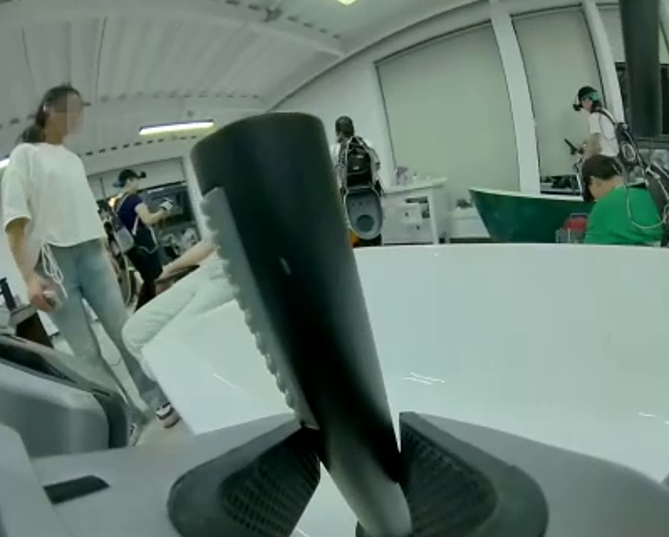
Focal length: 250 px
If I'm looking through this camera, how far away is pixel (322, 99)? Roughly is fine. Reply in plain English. The range from the camera to pixel (322, 99) is 358 cm.
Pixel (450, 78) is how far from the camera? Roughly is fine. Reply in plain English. Pixel (450, 78) has a depth from the camera of 249 cm.
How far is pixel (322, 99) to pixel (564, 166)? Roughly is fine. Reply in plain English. The 3D distance between pixel (322, 99) and pixel (564, 166) comes to 340 cm.
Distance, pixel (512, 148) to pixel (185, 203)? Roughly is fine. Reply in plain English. The straight-line distance between pixel (512, 148) and pixel (185, 203) is 609 cm.
